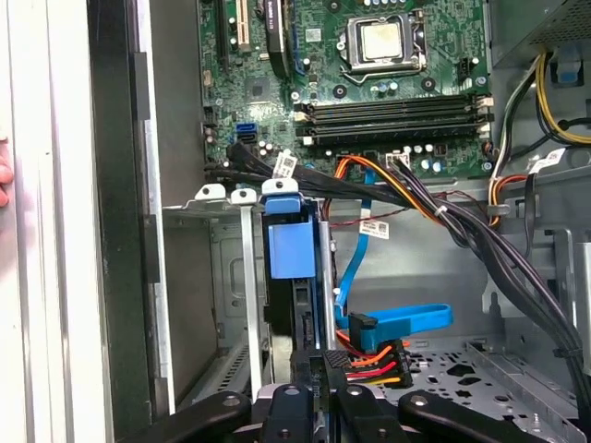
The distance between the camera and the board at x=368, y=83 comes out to 0.317 meters.
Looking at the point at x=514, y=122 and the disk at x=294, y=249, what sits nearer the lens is the disk at x=294, y=249.
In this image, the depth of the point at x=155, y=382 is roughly 0.171 meters.
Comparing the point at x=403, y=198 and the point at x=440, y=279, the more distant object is the point at x=440, y=279.
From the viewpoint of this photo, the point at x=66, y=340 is 0.356 meters away.
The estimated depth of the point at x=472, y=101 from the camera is 0.299 meters.
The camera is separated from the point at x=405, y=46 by 0.310 meters.
